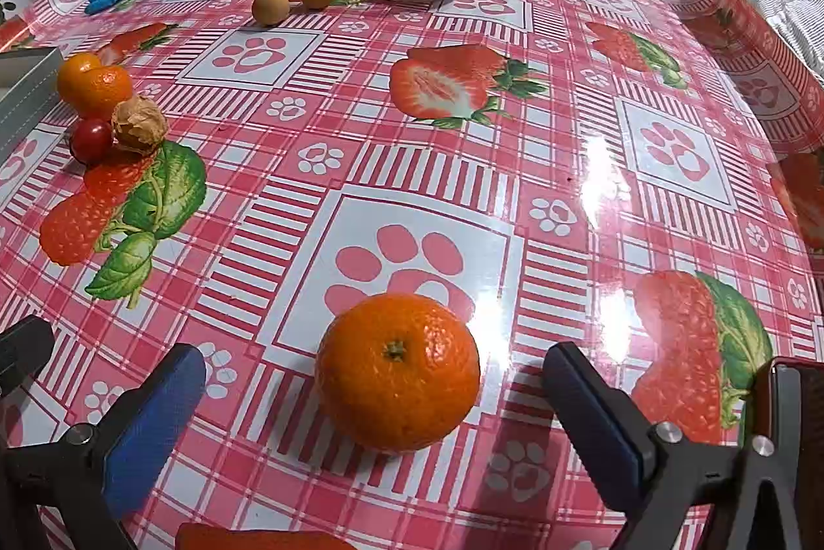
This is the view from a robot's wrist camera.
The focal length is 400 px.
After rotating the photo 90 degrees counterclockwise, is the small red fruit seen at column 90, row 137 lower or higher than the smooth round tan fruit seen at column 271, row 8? lower
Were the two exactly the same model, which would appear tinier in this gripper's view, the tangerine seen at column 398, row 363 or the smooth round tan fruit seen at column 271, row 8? the smooth round tan fruit
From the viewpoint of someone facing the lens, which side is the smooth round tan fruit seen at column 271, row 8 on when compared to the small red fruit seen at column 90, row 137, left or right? left
